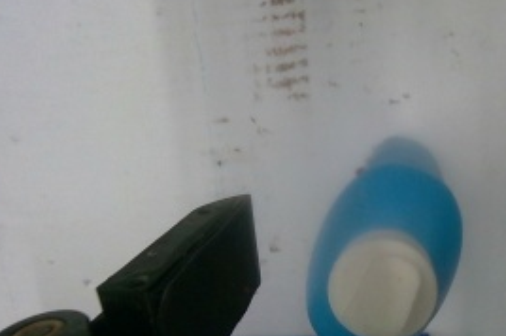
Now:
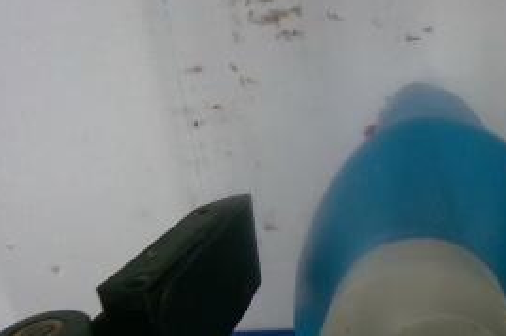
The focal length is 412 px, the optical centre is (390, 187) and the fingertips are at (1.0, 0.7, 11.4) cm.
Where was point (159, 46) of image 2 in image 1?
[195, 101]
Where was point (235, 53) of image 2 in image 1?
[255, 109]
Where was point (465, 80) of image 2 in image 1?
[433, 135]
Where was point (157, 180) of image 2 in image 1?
[183, 207]
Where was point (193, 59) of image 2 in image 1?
[221, 112]
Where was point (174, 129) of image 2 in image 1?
[201, 166]
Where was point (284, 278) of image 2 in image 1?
[285, 292]
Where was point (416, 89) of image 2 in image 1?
[394, 142]
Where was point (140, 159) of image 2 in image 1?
[170, 190]
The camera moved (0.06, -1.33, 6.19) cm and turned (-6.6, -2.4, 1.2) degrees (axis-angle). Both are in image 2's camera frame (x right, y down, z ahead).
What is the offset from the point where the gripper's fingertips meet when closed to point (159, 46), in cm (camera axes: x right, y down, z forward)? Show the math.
Match in image 1: (195, 101)
Lens distortion: small
Corrected for the turn = (195, 101) rotated by (6.6, 2.4, -1.2) degrees = (208, 56)
Disparity in x = 208 - 159 = 49 px
Pixels from centre = 208 - 390 = -182 px
Depth = (focal length * move right - pixels from centre * move ahead) / disparity = (412 * 0.06 - (-182) * 6.19) / 49 = (24.72 - (-1126.58)) / 49 = 1151.3 / 49 = 23.5 cm
Right of the camera: about -13.4 cm
Down from the camera: about -8.2 cm
Offset = (right, down, depth) - fingertips = (-13.4, -8.2, 23.5) - (1.0, 0.7, 11.4) = (-14.4, -8.9, 12.1) cm
Between the fingers? no
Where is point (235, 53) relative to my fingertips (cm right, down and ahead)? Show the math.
Match in image 1: (255, 109)
Lens distortion: small
Corrected for the turn = (255, 109) rotated by (6.6, 2.4, -1.2) degrees = (268, 63)
Disparity in x = 268 - 235 = 33 px
Pixels from centre = 268 - 390 = -122 px
Depth = (focal length * move right - pixels from centre * move ahead) / disparity = (412 * 0.06 - (-122) * 6.19) / 33 = (24.72 - (-755.18)) / 33 = 779.9 / 33 = 23.6 cm
Right of the camera = (x - centre x) * depth / focal length = (235 - 390) * 23.6 / 412 = -8.9 cm
Down from the camera = (y - centre y) * depth / focal length = (53 - 187) * 23.6 / 412 = -7.7 cm
Offset = (right, down, depth) - fingertips = (-8.9, -7.7, 23.6) - (1.0, 0.7, 11.4) = (-9.9, -8.4, 12.2) cm
Between the fingers? no
